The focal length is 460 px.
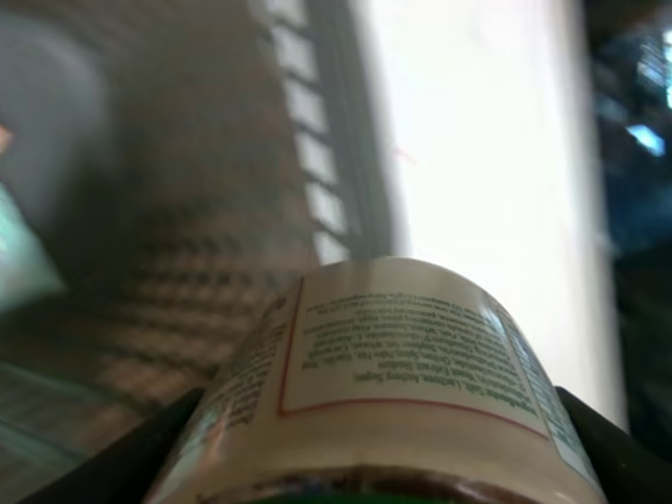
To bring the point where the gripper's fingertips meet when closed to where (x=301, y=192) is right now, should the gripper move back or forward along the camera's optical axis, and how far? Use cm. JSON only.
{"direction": "forward", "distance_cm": 23.7}

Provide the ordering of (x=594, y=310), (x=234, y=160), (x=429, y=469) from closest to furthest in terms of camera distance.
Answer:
1. (x=429, y=469)
2. (x=234, y=160)
3. (x=594, y=310)

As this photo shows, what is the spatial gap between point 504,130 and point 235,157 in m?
0.318

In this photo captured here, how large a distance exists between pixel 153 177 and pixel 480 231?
1.239 feet

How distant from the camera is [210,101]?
0.338 metres

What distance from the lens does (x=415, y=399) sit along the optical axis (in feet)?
0.201

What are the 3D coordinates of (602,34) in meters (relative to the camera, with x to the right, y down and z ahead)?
(0.278, -0.227, 0.451)

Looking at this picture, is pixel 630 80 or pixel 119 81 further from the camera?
pixel 630 80

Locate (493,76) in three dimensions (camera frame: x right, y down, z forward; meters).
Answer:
(0.175, -0.195, 0.492)

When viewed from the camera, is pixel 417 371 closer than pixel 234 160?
Yes

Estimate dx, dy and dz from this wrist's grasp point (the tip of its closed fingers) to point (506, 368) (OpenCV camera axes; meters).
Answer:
(0.022, -0.015, -0.023)

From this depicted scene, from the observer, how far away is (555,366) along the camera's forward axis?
56.5 cm

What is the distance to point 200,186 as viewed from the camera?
364 mm

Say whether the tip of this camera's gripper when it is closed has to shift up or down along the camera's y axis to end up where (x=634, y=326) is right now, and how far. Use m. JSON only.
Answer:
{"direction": "down", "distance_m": 0.060}

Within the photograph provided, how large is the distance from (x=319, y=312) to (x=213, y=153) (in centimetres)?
29.9

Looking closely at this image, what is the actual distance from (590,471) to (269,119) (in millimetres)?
307

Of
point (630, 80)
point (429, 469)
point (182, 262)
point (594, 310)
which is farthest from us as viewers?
point (594, 310)

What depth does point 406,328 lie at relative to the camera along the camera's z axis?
0.074m

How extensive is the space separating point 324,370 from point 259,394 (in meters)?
0.010

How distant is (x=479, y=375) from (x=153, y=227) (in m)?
0.370

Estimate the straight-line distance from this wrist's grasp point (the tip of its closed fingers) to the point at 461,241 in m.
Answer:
0.511

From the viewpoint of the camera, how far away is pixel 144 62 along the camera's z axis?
13.79 inches

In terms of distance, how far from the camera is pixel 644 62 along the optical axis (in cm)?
44.0

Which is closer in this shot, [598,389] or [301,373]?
[301,373]

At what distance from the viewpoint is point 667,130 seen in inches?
17.64

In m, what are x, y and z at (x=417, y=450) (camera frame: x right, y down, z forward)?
(0.010, 0.024, 0.055)

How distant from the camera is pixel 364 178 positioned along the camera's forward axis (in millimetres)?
317
